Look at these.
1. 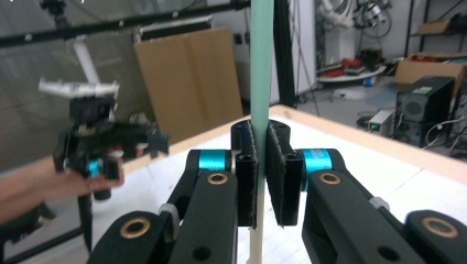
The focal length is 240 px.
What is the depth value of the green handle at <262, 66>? 0.09 metres
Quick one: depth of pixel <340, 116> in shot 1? 2.21 metres
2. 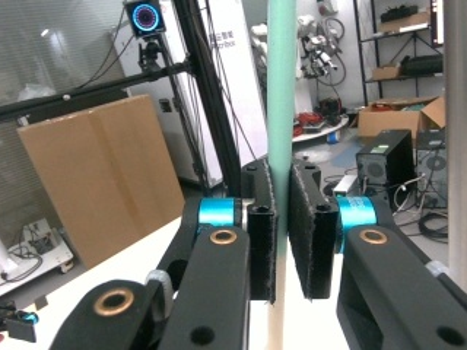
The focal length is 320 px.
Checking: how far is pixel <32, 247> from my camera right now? 2.24 metres
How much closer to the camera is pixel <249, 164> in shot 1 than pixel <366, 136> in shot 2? 2.59 metres
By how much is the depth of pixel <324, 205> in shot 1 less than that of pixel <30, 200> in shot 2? 2.39 metres
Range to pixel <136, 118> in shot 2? 2.09 metres
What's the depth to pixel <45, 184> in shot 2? 1.82 metres
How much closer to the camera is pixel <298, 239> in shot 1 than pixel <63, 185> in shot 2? 1.56 metres
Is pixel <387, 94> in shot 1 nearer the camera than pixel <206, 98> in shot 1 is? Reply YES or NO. NO
